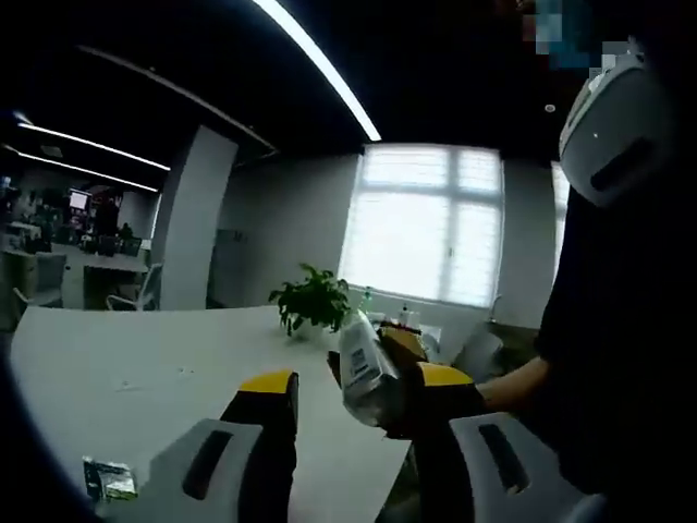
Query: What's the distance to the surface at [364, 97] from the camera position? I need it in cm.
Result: 205.9
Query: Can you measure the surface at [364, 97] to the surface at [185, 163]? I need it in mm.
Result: 2311
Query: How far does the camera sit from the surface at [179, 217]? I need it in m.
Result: 2.235
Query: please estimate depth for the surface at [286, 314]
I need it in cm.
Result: 100.6
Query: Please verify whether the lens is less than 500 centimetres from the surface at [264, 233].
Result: yes
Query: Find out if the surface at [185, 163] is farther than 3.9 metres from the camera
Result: no
